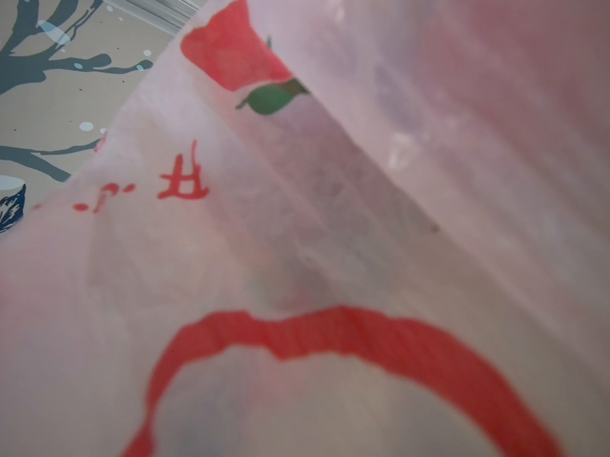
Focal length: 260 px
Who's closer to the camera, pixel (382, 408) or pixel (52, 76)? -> pixel (382, 408)
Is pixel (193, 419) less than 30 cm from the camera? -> Yes
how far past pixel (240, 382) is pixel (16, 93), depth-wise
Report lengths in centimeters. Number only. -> 25.0
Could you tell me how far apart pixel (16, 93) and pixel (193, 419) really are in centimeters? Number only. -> 45.2
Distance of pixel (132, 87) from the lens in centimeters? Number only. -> 41.2
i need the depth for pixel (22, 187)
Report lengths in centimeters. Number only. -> 33.7
